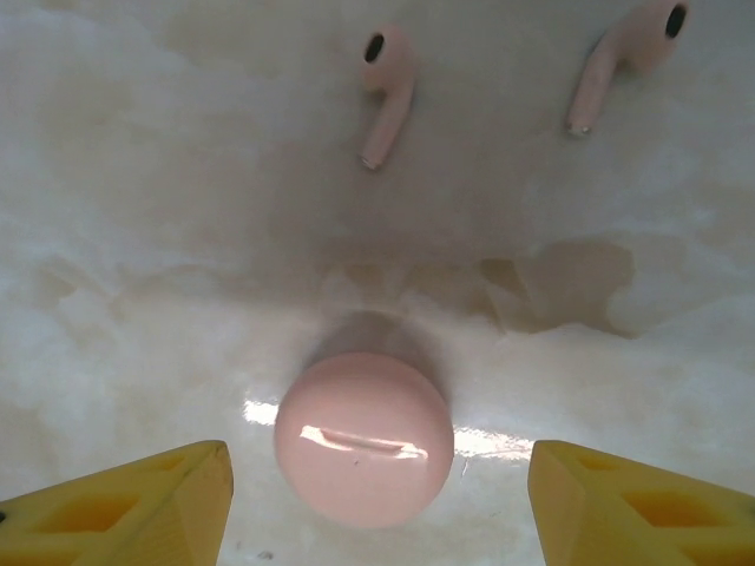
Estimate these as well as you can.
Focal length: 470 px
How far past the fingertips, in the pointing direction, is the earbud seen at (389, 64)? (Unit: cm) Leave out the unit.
4.9
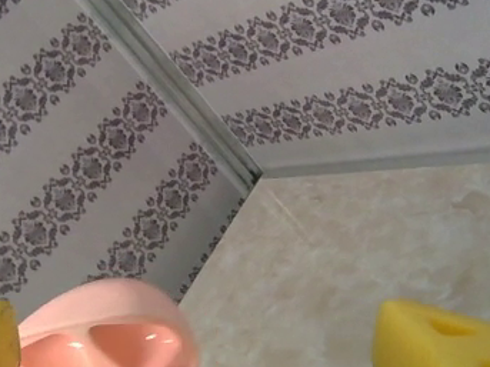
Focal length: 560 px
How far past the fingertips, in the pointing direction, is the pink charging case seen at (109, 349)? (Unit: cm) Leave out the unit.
1.4
